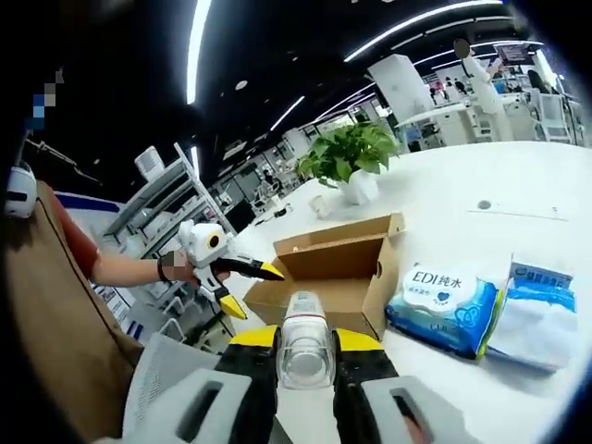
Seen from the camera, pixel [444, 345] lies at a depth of 17.5 cm.
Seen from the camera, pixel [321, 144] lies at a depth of 58.5 cm.
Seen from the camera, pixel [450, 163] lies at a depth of 58.6 cm.
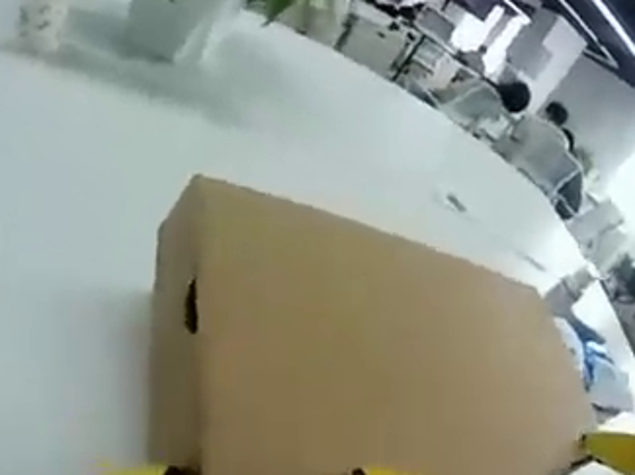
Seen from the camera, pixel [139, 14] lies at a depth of 44.0 cm.
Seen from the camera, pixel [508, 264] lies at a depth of 59.3 cm.
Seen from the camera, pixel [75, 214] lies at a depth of 24.2 cm.
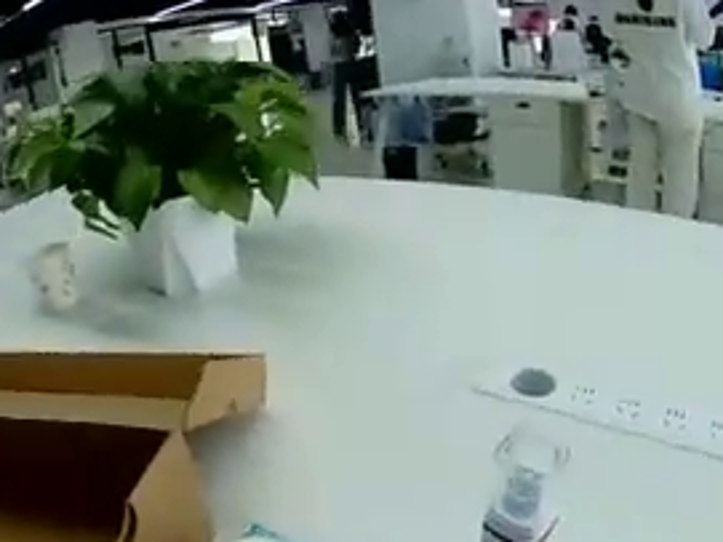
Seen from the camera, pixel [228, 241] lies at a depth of 71.9 cm.
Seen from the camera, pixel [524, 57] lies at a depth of 516.8 cm.
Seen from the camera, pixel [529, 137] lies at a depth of 303.7 cm.
